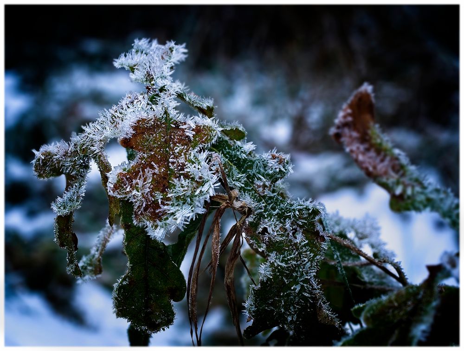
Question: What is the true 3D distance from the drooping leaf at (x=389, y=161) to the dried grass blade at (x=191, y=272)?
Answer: 101 mm

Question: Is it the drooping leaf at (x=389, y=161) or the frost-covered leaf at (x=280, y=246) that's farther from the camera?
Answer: the drooping leaf

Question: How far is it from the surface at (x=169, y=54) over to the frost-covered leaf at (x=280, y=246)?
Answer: 84 mm

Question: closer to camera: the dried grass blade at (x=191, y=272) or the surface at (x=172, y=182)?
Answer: the surface at (x=172, y=182)

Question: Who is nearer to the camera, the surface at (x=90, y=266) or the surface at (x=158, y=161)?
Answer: the surface at (x=158, y=161)

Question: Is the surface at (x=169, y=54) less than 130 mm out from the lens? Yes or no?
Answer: no

